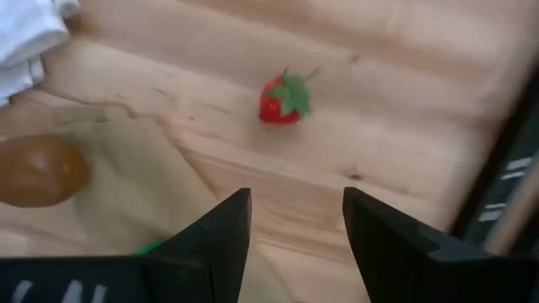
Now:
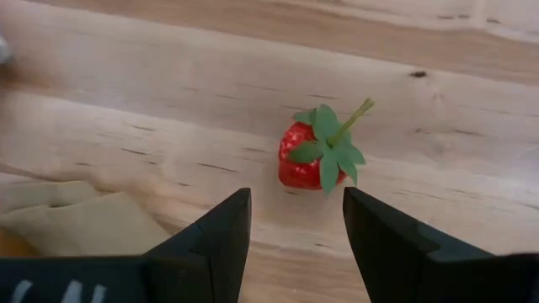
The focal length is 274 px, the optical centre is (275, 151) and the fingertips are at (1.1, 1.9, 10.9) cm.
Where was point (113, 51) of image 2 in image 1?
[152, 18]
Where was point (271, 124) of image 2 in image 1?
[256, 80]
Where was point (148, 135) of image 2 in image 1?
[170, 79]
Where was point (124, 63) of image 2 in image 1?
[159, 27]
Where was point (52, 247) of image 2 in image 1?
[91, 155]
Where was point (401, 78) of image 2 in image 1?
[343, 60]
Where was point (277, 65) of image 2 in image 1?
[265, 41]
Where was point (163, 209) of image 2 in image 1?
[176, 134]
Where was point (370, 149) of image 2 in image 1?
[319, 105]
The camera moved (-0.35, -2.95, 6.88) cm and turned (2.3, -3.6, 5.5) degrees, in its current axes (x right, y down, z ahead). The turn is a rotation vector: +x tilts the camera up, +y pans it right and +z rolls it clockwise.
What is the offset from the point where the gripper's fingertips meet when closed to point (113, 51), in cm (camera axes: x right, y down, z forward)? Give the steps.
Same point in image 1: (152, 18)
Lens distortion: small
Corrected for the turn = (152, 18) rotated by (-2.3, 3.6, -5.5) degrees = (163, 46)
Disparity in x = 163 - 113 = 50 px
Pixels from centre = 163 - 275 = -112 px
Depth = (focal length * move right - pixels from centre * move ahead) / disparity = (274 * (-0.35) - (-112) * 6.88) / 50 = (-95.9 - (-770.56)) / 50 = 674.66 / 50 = 13.5 cm
Right of the camera = (x - centre x) * depth / focal length = (113 - 275) * 13.5 / 274 = -8.0 cm
Down from the camera = (y - centre y) * depth / focal length = (51 - 151) * 13.5 / 274 = -4.9 cm
From the fingertips = (right, down, depth) - fingertips = (-8.0, -4.9, 13.5) - (1.1, 1.9, 10.9) = (-9.1, -6.8, 2.6) cm
Would the fingertips close on that exact spot? no
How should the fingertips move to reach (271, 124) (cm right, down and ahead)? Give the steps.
Same point in image 1: (256, 80)
Lens distortion: small
Corrected for the turn = (256, 80) rotated by (-2.3, 3.6, -5.5) degrees = (267, 93)
Disparity in y = 93 - 124 = -31 px
Pixels from centre = 93 - 151 = -58 px
Depth = (focal length * move down - pixels from centre * move ahead) / disparity = (274 * (-2.95) - (-58) * 6.88) / (-31) = (-808.3 - (-399.04)) / (-31) = -409.26 / (-31) = 13.2 cm
Right of the camera = (x - centre x) * depth / focal length = (271 - 275) * 13.2 / 274 = -0.2 cm
Down from the camera = (y - centre y) * depth / focal length = (124 - 151) * 13.2 / 274 = -1.3 cm
From the fingertips = (right, down, depth) - fingertips = (-0.2, -1.3, 13.2) - (1.1, 1.9, 10.9) = (-1.3, -3.2, 2.3) cm
Would the fingertips close on that exact spot? no
